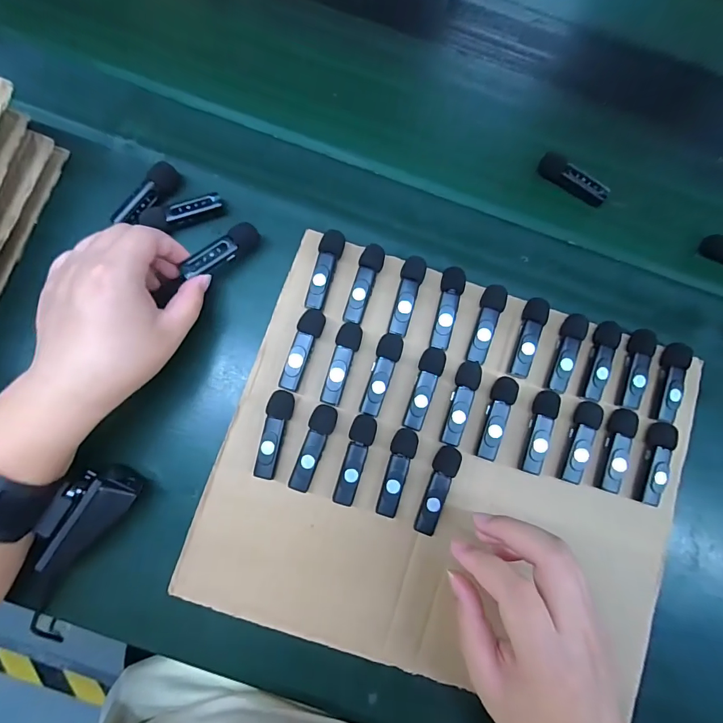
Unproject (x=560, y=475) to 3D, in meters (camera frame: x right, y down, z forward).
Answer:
(0.154, 0.089, 0.312)

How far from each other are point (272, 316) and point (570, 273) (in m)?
0.26

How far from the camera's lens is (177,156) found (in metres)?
0.34

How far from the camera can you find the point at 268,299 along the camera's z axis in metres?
0.33

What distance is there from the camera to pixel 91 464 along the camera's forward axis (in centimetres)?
28.5

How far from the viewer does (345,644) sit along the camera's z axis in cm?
29.2

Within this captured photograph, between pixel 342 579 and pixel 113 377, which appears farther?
pixel 342 579

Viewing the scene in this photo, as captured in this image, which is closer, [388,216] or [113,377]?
[113,377]

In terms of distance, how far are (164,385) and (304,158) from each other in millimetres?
224

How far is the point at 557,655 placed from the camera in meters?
0.20

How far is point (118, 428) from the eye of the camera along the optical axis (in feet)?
0.99

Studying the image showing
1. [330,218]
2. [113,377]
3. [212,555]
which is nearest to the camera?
[113,377]

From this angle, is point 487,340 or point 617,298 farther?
point 617,298

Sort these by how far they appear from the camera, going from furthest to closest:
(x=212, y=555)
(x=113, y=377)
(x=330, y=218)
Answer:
(x=330, y=218) → (x=212, y=555) → (x=113, y=377)

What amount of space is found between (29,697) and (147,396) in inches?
42.64

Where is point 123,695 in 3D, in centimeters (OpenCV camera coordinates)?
(-19.0, 26.7, 32.2)

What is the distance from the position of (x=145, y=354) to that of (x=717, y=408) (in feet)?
1.43

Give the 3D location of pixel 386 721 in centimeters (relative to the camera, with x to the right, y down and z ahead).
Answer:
(1.8, 25.7, 28.7)

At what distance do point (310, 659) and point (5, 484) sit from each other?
0.746 ft

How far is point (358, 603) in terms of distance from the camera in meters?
0.30

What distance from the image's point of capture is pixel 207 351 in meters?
0.32

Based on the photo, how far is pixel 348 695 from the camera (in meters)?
0.29

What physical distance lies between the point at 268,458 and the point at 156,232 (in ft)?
0.56
